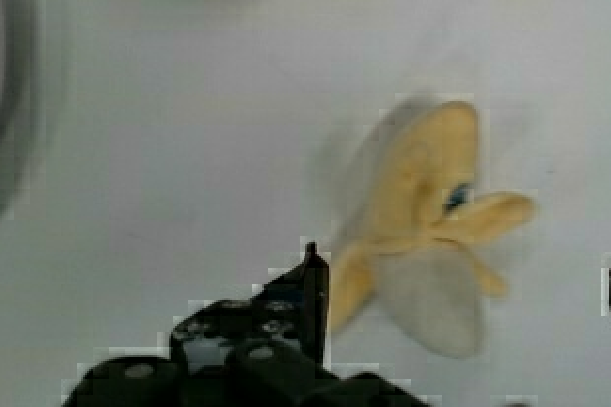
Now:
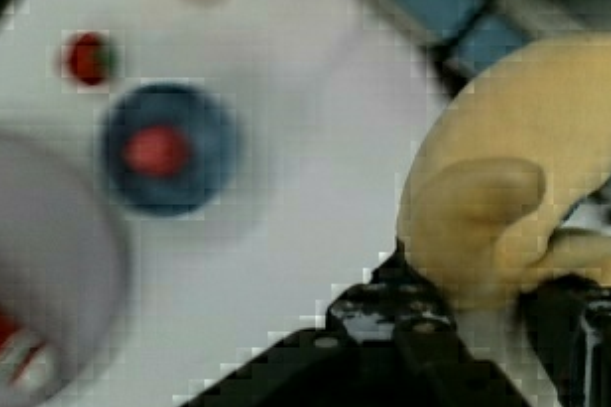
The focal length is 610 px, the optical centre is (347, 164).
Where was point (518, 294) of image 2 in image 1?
moved
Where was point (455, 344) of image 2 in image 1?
on the gripper
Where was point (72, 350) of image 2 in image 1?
out of view
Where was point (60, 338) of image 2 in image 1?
out of view
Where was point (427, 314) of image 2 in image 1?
on the gripper
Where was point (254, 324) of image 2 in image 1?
out of view
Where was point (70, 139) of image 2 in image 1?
out of view
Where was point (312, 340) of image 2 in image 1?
on the gripper
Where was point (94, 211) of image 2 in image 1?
out of view
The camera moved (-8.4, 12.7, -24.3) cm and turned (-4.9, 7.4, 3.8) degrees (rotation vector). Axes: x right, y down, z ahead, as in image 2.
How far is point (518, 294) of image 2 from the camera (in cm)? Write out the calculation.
Match in image 1: it moved, so can't triangulate
Depth ≈ 16.2 cm
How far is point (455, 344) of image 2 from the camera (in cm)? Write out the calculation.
Match in image 1: it moves with the camera, so can't triangulate
Depth ≈ 10.6 cm
